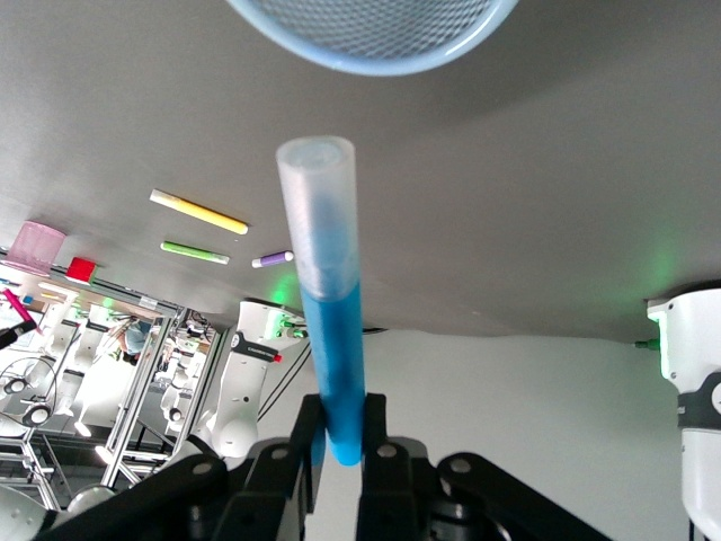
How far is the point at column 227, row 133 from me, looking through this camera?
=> 15.6 inches
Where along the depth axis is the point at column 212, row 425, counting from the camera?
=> 44.0 inches
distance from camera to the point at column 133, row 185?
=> 22.8 inches
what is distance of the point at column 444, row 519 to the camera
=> 4.2 inches
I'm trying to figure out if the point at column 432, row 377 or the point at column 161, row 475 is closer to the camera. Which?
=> The point at column 161, row 475
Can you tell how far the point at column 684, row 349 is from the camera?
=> 18.2 inches
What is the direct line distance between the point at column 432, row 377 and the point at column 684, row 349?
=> 23.8 inches
